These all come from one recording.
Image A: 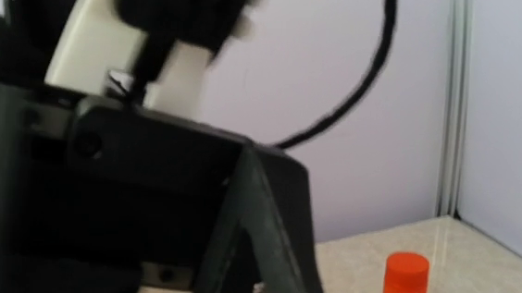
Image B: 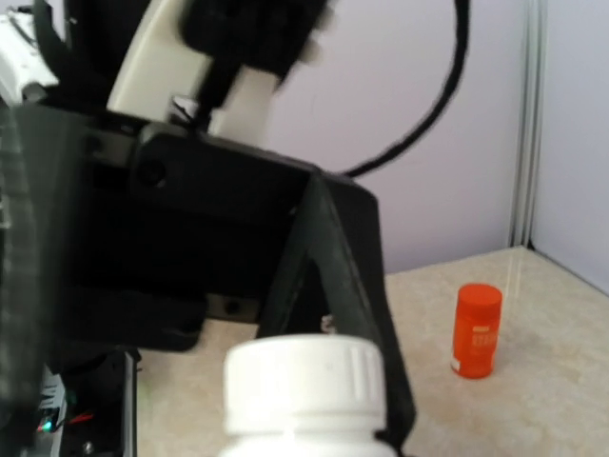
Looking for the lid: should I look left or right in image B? right
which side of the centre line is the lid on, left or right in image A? right
